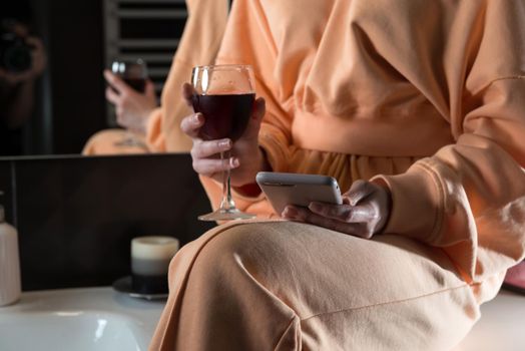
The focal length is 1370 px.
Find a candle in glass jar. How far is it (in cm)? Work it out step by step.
Pixel: (151, 263)
Opposite edges: (144, 293), (158, 237)
Span in the image = √((158 - 144)² + (293 - 237)²) = 58 px
Physical span ≈ 8.3 cm
Depth = focal length × physical span / span in the image = 1370 × 8.3 / 58 = 196.1 cm
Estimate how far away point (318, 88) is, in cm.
182.7
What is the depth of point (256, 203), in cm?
190.1
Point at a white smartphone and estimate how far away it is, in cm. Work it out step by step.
Pixel: (298, 189)
Opposite edges: (258, 186), (340, 192)
Span in the image = √((340 - 258)² + (192 - 186)²) = 82 px
Physical span ≈ 9.3 cm
Depth = focal length × physical span / span in the image = 1370 × 9.3 / 82 = 155.4 cm
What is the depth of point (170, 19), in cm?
207.6
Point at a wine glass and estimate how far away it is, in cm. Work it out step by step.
Pixel: (223, 117)
Opposite edges: (223, 65), (225, 220)
Span in the image = √((225 - 223)² + (220 - 65)²) = 155 px
Physical span ≈ 19.0 cm
Depth = focal length × physical span / span in the image = 1370 × 19.0 / 155 = 167.9 cm
